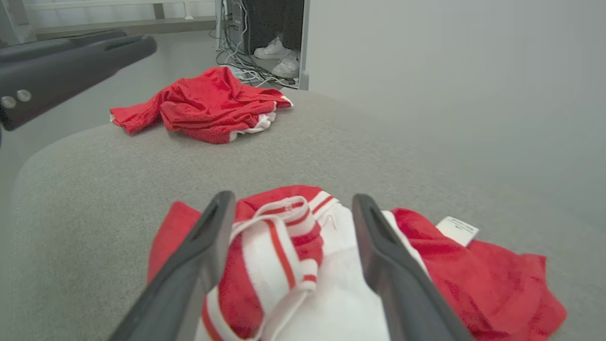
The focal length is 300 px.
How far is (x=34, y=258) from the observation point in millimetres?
237

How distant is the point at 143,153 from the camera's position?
355mm

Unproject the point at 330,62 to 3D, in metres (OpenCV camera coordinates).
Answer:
(0.084, -0.337, 0.959)

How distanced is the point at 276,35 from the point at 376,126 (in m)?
1.68

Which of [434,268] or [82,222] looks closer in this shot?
[434,268]

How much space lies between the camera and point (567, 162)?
1.688 ft

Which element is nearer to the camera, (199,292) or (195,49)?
(199,292)

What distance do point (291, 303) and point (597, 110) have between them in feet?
1.93

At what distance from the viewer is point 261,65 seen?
1852 millimetres

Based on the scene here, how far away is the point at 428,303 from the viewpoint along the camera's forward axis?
0.07 meters

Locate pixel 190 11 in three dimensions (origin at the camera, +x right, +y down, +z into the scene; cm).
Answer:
(-100.7, -141.0, 268.8)

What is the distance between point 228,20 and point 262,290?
2.22 m

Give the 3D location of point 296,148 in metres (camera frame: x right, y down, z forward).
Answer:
(-0.008, -0.027, 0.374)

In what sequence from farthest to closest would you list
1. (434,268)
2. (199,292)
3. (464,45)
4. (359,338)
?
(464,45) > (434,268) > (359,338) > (199,292)

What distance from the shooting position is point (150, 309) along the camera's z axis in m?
0.06

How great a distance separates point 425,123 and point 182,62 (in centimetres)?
175.5

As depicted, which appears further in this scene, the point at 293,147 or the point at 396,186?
the point at 293,147

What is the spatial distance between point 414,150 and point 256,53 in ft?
5.92

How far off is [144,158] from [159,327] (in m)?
0.33

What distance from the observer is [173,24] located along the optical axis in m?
2.65

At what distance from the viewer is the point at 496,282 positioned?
189 mm

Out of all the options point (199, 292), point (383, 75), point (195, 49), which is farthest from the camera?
point (195, 49)

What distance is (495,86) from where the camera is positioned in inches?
22.95
